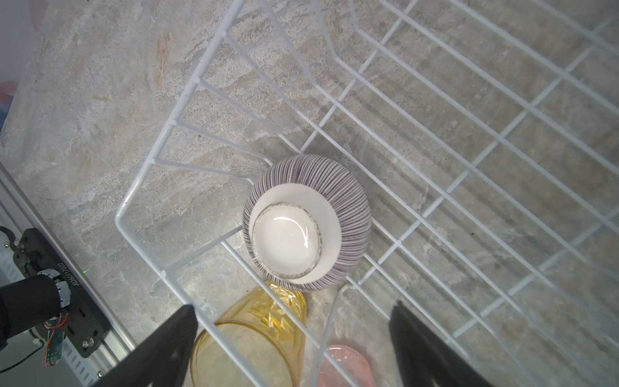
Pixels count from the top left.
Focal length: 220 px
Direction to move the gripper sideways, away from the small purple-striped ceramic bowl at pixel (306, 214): left.
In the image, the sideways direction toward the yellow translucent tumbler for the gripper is left.
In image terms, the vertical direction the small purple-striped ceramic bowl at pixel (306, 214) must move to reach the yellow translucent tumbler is down.
